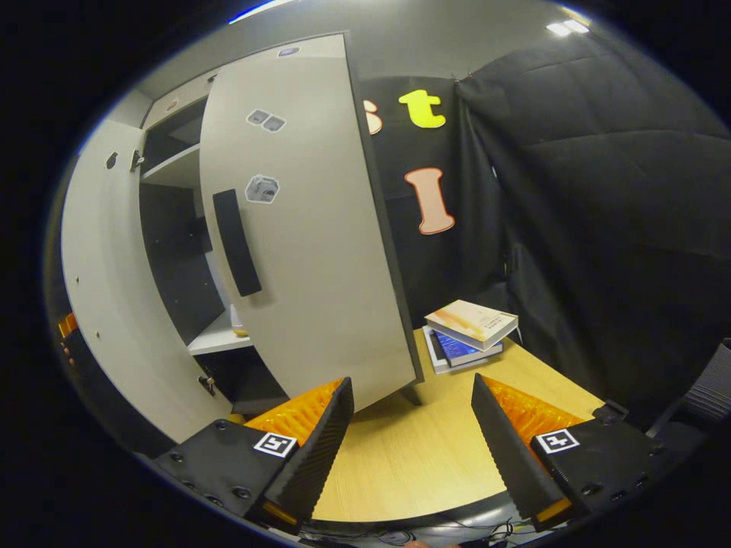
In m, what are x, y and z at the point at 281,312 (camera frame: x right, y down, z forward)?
(-0.116, 0.058, 0.317)

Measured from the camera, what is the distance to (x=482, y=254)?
38.44 inches

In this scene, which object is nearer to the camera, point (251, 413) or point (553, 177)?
point (251, 413)

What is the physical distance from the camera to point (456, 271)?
996 mm

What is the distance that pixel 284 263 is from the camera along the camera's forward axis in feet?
1.032

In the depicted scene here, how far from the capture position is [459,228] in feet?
3.188

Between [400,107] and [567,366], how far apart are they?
4.803ft

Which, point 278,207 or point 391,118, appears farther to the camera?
point 391,118

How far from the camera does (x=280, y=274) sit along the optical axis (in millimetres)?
313

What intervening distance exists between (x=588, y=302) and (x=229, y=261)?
974mm

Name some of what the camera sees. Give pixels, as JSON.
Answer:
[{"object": "shoe cabinet", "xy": [111, 289]}, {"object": "wooden table", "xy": [409, 465]}]

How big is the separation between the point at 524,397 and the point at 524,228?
97.0 centimetres

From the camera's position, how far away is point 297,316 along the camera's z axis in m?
0.329

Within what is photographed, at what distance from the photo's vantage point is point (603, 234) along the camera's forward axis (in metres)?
0.444

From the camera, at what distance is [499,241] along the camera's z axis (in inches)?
37.28

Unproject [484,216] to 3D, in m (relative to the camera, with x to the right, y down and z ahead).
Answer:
(0.508, -0.290, 0.942)

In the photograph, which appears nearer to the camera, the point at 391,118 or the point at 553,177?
the point at 553,177

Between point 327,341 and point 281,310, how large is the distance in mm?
90
